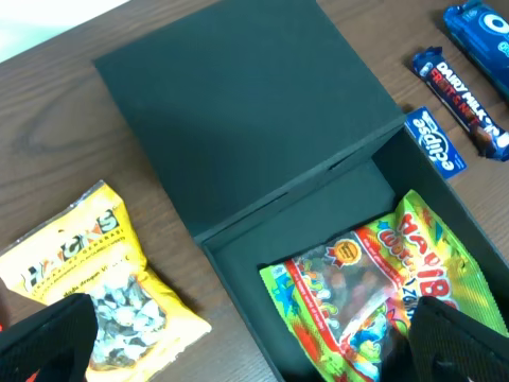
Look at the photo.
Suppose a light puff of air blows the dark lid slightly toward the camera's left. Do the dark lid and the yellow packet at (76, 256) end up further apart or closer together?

Closer together

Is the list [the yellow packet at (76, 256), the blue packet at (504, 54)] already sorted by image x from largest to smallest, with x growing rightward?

No

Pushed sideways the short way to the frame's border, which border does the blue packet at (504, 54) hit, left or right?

Right

